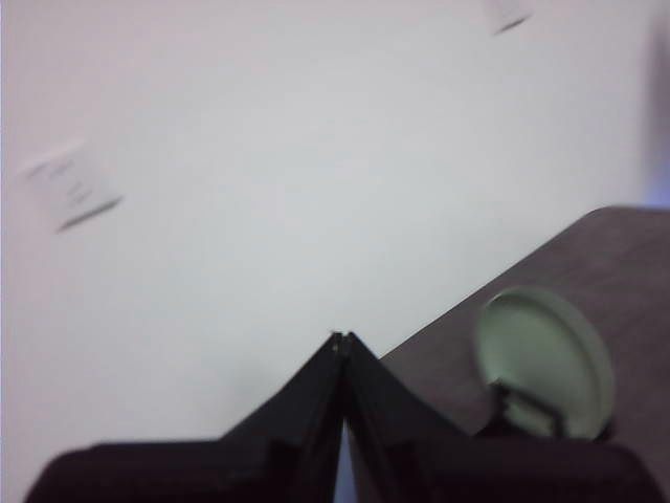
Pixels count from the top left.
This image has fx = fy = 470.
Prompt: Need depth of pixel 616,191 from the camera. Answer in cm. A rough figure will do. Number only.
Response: 119

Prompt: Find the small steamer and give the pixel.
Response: not found

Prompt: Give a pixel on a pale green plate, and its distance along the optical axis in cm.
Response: 544,362, 60 centimeters

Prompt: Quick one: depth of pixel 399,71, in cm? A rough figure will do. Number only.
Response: 87

